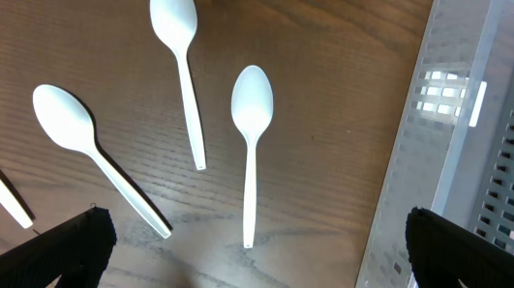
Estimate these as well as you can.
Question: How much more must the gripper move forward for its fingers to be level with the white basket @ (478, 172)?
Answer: Roughly 18.8 centimetres.

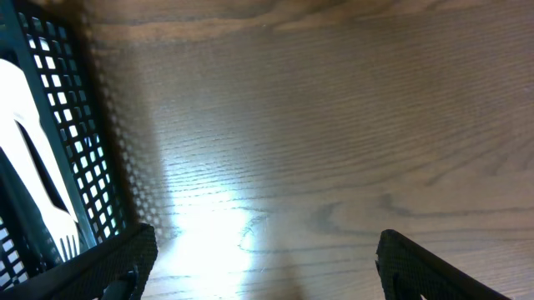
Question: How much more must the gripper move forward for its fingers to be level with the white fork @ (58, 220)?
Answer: Roughly 13.2 centimetres.

